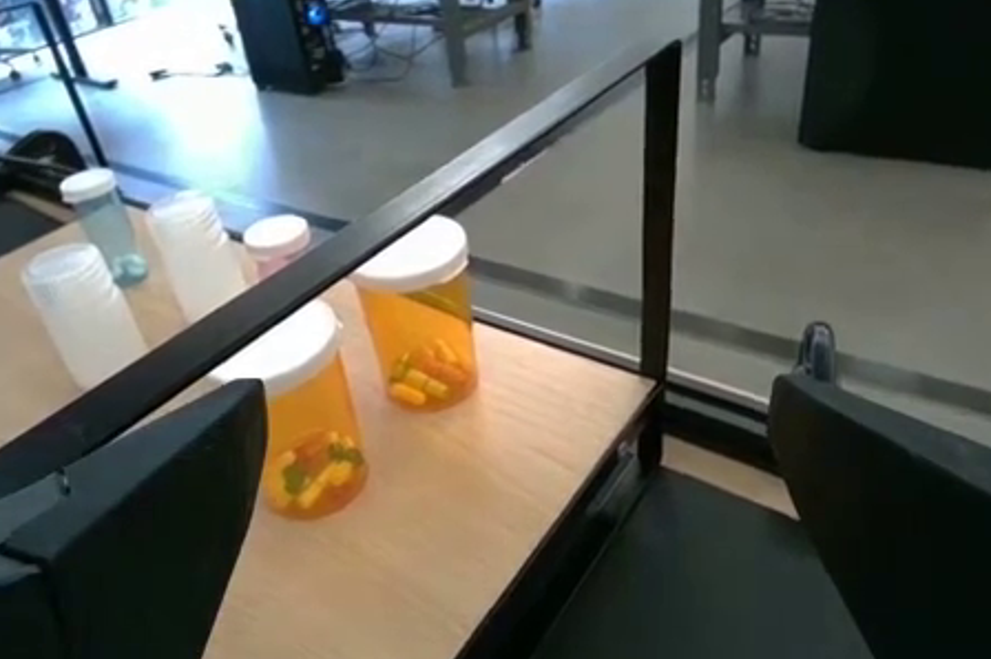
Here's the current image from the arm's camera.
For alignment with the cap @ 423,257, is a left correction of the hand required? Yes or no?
Yes.
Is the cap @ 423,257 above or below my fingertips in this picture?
Above.
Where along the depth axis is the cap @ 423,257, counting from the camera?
0.260 meters.
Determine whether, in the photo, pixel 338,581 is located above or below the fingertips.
Below.
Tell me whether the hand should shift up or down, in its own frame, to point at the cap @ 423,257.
Down.
